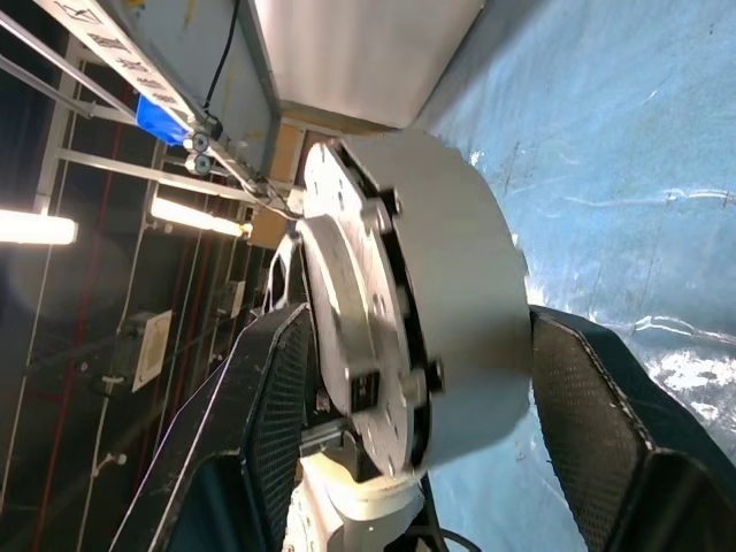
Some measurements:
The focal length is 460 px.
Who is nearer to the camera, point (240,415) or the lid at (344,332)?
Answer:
Point (240,415)
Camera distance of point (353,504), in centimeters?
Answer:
20.8 cm
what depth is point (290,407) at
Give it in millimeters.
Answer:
78 mm
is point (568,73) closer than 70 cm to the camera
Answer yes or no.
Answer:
Yes
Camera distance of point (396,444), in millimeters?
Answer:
100 mm
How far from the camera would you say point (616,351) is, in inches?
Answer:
2.9 in
